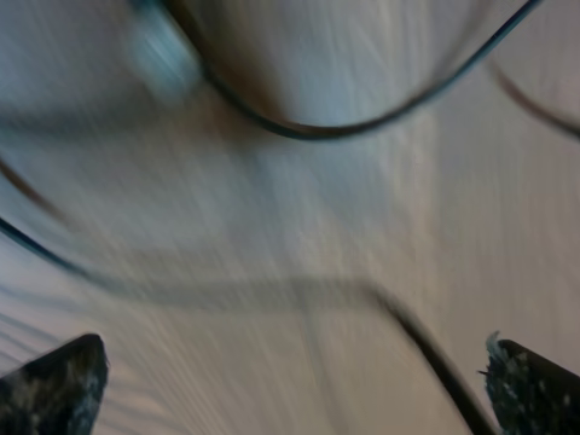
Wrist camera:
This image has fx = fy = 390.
Prompt: 9.3 centimetres — is the point at (197,305) closer than that to the camera?
1) No 2) Yes
Response: 1) No

Prompt: How far does the camera sit from the point at (158,367)?
1) 29.8 centimetres 2) 19.2 centimetres
Response: 2) 19.2 centimetres

Prompt: Range to the point at (556,24)?
1) 15.7 centimetres 2) 7.9 centimetres 3) 31.6 centimetres
Response: 1) 15.7 centimetres

Prompt: Please tell me the depth of the point at (129,360) as seen from the camera.
1) 18.5 centimetres 2) 9.7 centimetres
Response: 1) 18.5 centimetres

Prompt: Find the depth of the point at (261,262).
1) 17.7 centimetres 2) 12.3 centimetres
Response: 1) 17.7 centimetres

Prompt: Find the depth of the point at (557,181).
1) 20.2 centimetres 2) 11.1 centimetres
Response: 1) 20.2 centimetres

